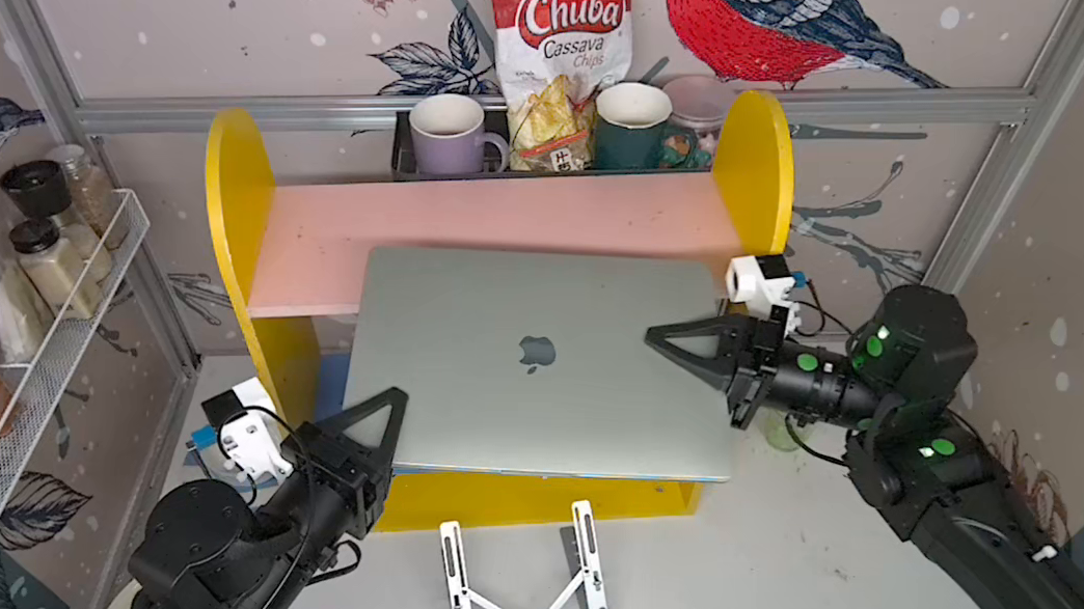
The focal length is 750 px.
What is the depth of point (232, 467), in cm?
55.0
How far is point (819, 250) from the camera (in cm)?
117.7
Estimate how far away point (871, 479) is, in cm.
54.9
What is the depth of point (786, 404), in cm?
63.8
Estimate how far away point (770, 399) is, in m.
0.595
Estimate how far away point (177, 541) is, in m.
0.427
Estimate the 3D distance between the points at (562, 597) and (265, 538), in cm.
50.8
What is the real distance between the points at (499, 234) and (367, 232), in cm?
13.7
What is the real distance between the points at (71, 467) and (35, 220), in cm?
34.0
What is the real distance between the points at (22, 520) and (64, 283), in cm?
29.7
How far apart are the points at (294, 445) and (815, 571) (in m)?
0.748
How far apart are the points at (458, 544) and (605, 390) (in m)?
0.351
